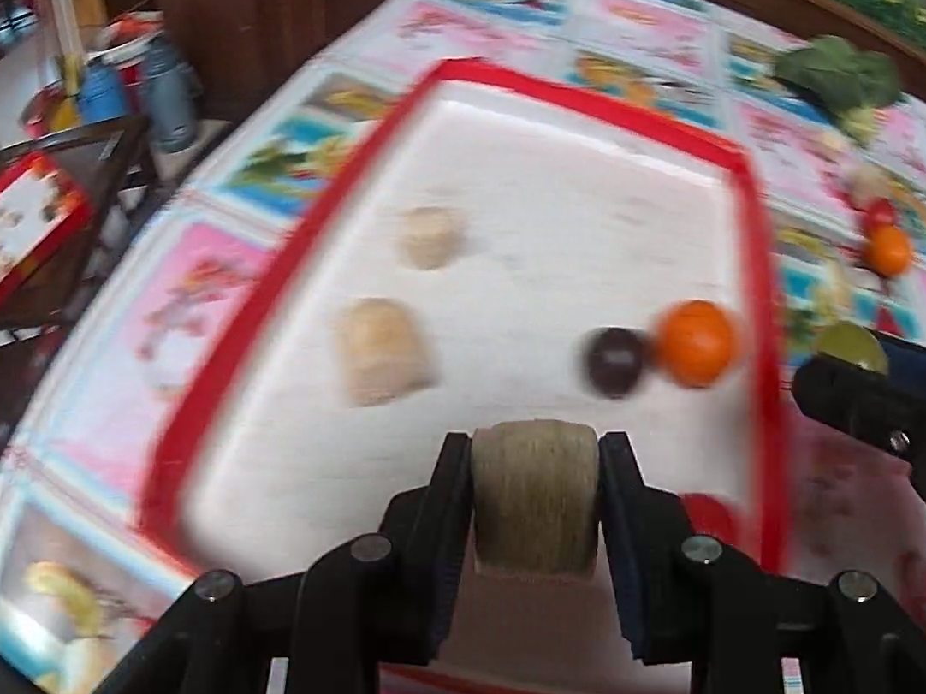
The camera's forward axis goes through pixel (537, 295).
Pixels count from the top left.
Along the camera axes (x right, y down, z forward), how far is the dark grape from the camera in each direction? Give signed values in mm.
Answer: (29, 17, 189)
